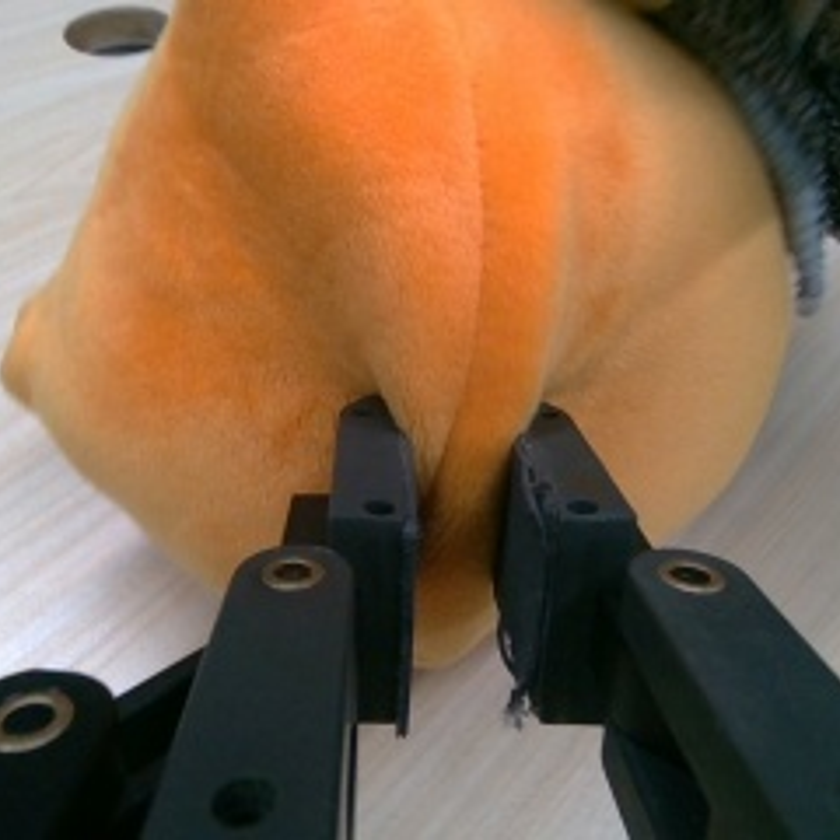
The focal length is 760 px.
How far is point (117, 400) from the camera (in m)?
0.135
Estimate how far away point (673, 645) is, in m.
0.062
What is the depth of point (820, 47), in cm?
12.9
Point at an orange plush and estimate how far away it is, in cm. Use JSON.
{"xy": [432, 211], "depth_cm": 9.3}
